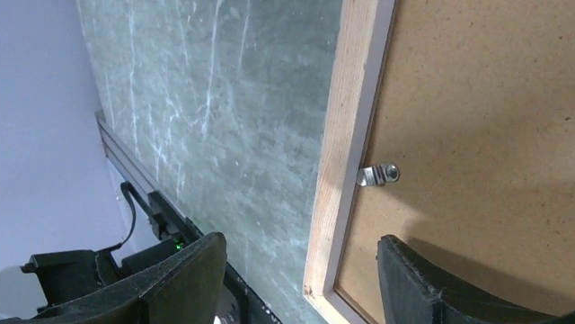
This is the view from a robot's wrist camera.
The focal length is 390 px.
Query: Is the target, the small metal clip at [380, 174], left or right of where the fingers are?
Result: Right
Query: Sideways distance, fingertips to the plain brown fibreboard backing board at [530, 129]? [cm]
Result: Right 6.3 cm
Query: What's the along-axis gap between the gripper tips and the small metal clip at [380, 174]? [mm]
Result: 22 mm
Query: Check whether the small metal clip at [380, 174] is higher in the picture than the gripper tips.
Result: Yes
